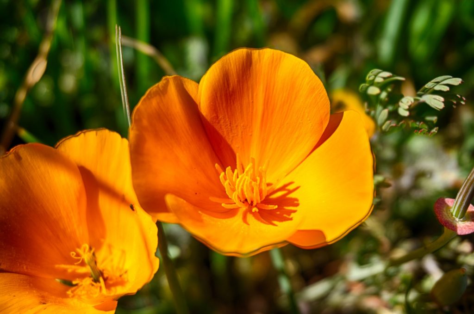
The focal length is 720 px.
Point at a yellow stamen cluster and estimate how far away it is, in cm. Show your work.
Pixel: (95, 273)
Edges: (56, 266), (127, 280)
Size in pixels = √((127 − 56)² + (280 − 266)²) = 72 px
Actual size ≈ 1.6 cm
Depth = focal length × actual size / size in pixels = 720 × 1.6 / 72 = 16.0 cm
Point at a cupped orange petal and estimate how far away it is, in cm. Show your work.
Pixel: (114, 207)
Edges: (88, 130), (139, 288)
Size in pixels = √((139 − 88)² + (288 − 130)²) = 166 px
Actual size ≈ 3.5 cm
Depth = focal length × actual size / size in pixels = 720 × 3.5 / 166 = 15.2 cm
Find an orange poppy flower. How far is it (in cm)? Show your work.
Pixel: (251, 157)
Edges: (132, 128), (372, 183)
Size in pixels = √((372 − 132)² + (183 − 128)²) = 246 px
Actual size ≈ 5.1 cm
Depth = focal length × actual size / size in pixels = 720 × 5.1 / 246 = 14.9 cm
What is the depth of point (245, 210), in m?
0.155
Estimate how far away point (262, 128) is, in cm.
15.9
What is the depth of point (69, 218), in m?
0.155
